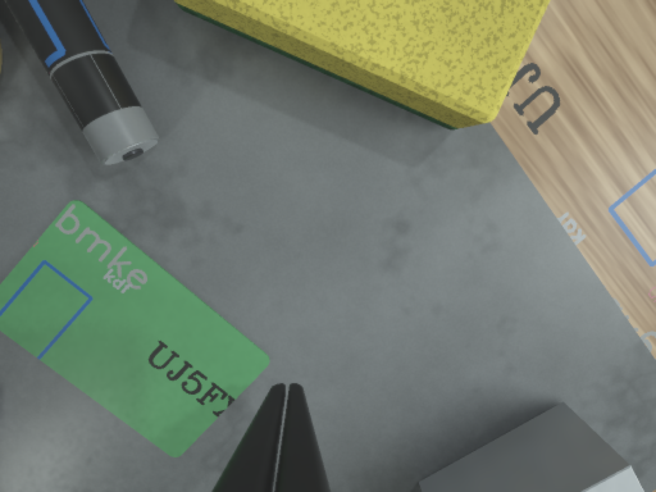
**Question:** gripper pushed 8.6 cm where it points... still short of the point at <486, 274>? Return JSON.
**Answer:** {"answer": false}

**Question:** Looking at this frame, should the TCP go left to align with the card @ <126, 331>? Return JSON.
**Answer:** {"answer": true}

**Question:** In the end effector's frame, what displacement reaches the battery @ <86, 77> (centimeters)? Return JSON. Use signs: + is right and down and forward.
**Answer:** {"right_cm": -5.4, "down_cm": -8.2, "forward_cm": 2.0}

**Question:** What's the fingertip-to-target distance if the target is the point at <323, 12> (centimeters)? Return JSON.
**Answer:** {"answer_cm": 9.7}

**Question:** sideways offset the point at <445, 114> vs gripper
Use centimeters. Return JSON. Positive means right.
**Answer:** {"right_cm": 4.5}

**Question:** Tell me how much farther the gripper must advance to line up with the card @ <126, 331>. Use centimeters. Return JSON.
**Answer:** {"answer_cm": 3.4}

